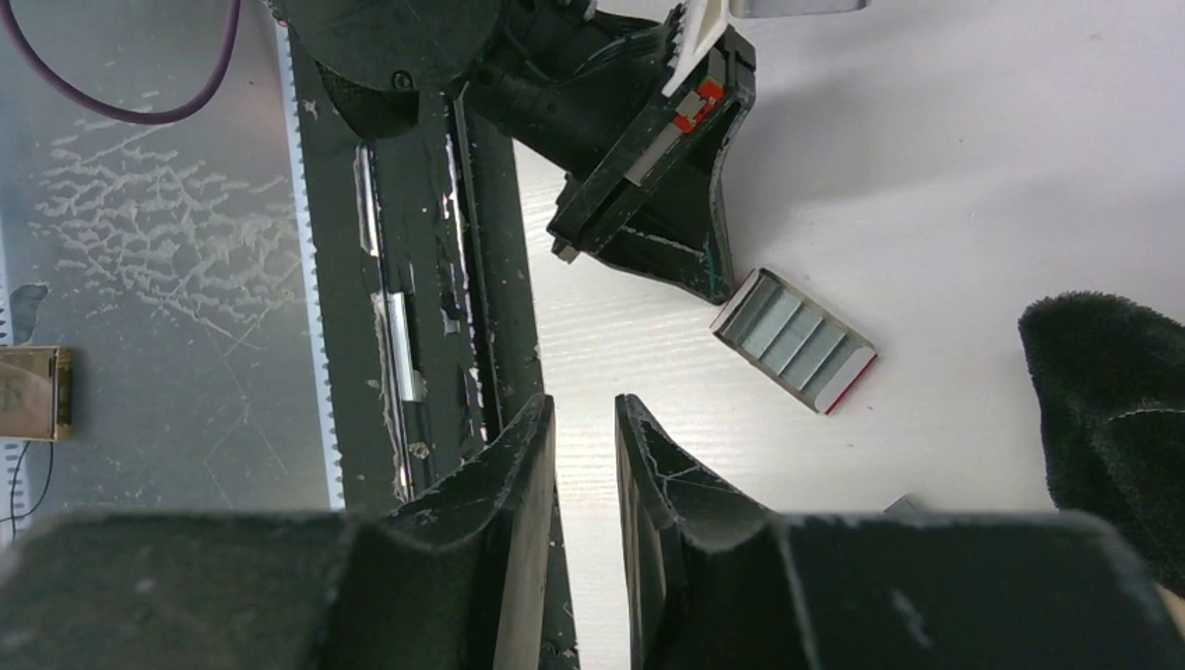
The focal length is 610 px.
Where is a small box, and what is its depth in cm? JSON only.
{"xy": [35, 366], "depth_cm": 49.4}
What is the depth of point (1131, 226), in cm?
25.5
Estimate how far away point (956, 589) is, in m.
0.031
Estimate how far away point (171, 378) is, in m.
0.457
